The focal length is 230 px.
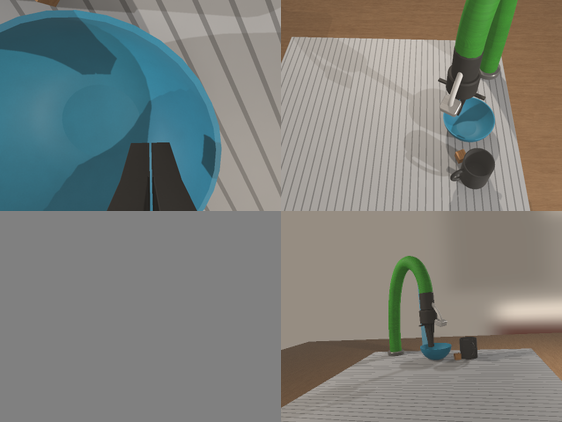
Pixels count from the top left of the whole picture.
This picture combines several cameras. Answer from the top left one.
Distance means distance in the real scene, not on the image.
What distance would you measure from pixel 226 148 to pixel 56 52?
0.147 meters

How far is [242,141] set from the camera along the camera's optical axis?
7.19 inches

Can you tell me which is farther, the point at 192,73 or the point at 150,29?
the point at 150,29

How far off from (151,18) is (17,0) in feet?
0.303

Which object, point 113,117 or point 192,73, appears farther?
point 113,117

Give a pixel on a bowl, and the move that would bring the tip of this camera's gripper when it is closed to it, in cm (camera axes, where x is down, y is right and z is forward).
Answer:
(77, 113), offset (-2.2, -5.4, 6.0)

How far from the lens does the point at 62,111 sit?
17.7 cm

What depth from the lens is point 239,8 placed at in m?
0.153

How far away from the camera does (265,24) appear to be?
155 millimetres

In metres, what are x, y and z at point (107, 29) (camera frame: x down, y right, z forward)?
(-0.039, -0.017, 0.116)

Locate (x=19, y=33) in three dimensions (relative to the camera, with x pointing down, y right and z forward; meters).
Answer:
(-0.035, -0.060, 0.115)

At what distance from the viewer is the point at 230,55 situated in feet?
0.533

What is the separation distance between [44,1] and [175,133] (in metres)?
0.120

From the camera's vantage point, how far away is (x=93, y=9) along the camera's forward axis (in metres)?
0.157

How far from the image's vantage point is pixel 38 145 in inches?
6.95

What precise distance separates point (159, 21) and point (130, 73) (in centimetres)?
4.2

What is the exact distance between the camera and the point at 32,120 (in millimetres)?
171

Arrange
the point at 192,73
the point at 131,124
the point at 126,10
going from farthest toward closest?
the point at 131,124
the point at 126,10
the point at 192,73
